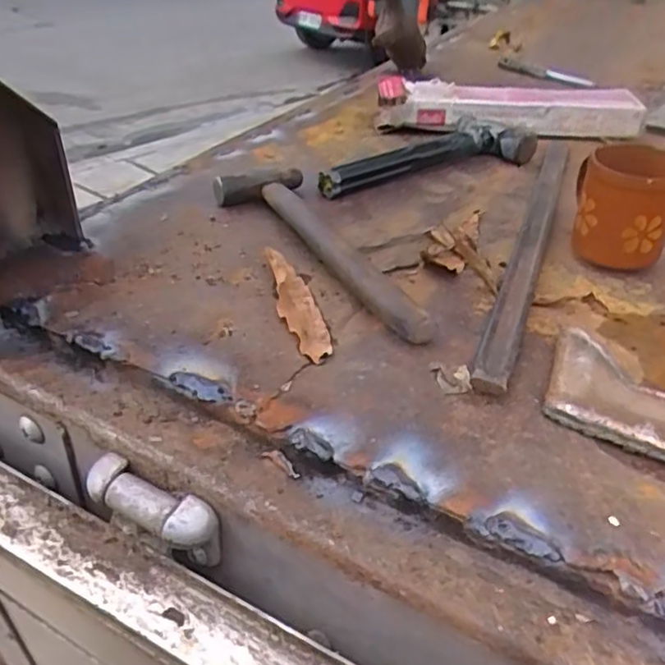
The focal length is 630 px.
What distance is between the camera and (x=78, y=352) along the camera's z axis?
434mm

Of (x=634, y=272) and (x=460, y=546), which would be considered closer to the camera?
(x=460, y=546)

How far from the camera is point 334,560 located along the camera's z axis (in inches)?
12.49

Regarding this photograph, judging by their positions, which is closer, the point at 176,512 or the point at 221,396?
the point at 176,512

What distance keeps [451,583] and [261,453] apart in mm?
127

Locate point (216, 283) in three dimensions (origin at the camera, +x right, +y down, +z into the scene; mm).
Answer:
(-91, -38, 498)

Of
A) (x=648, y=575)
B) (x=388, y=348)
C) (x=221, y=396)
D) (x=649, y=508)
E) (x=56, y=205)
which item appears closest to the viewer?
(x=648, y=575)

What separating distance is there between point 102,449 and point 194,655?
134mm

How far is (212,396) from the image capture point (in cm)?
38.7

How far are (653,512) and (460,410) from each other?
0.374 feet

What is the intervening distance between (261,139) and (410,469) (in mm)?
589

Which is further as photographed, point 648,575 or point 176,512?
point 176,512

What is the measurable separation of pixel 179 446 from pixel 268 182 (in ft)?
1.054

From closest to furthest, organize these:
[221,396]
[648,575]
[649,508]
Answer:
[648,575]
[649,508]
[221,396]

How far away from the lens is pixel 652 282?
20.94 inches

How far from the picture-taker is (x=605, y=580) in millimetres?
297

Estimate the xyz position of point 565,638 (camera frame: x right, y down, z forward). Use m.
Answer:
(0.105, 0.138, 0.285)

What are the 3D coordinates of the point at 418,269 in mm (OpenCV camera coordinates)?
(72, -52, 529)

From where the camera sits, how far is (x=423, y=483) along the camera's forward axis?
1.103 ft

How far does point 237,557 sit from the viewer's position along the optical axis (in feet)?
1.181

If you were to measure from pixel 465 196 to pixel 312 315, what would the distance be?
0.926 ft

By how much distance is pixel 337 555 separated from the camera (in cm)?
31.6

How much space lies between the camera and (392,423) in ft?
1.209
